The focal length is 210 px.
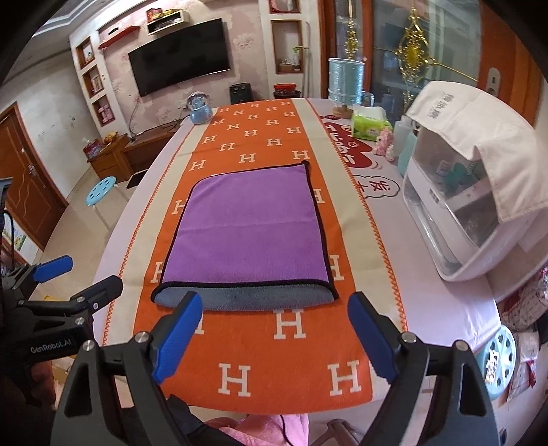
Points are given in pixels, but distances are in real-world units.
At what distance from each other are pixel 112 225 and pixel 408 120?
2252 millimetres

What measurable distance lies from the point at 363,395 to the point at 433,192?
32.8 centimetres

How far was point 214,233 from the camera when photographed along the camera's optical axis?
39.1cm

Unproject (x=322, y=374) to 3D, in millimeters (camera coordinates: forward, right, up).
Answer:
(230, 64, -185)

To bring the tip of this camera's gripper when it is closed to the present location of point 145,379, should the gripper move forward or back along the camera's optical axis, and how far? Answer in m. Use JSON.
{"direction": "back", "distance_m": 0.080}

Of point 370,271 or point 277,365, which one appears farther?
point 370,271

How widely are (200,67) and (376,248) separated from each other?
7.625ft

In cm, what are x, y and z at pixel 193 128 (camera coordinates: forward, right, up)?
(77.5, -35.1, 46.3)

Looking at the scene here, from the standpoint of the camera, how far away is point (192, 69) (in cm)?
154.5

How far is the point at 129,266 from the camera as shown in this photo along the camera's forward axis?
0.363 meters

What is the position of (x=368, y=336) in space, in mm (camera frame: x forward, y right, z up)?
(84, 44, -48)

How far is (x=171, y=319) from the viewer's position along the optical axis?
0.086 m

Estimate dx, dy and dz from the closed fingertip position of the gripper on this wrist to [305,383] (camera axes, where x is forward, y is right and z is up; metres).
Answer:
(0.095, 0.040, -0.158)

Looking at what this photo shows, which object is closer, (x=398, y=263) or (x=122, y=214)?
(x=398, y=263)

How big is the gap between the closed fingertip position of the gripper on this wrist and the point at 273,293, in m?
0.176

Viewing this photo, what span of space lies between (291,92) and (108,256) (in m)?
1.885

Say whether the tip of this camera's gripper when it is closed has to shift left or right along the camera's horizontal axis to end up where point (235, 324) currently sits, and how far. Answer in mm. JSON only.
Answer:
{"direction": "left", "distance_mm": 59}

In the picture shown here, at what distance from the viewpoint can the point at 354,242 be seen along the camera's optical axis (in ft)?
1.170

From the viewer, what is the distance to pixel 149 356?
63 mm

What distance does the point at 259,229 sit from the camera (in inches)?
15.22

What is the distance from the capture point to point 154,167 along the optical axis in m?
0.605

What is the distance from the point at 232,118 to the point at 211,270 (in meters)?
0.724

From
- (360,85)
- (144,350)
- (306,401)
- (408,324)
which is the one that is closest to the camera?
(144,350)

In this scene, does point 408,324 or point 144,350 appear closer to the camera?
point 144,350

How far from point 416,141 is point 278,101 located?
80.7 cm

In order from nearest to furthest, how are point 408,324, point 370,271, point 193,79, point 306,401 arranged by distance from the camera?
point 306,401 → point 408,324 → point 370,271 → point 193,79

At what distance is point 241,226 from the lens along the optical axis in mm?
394
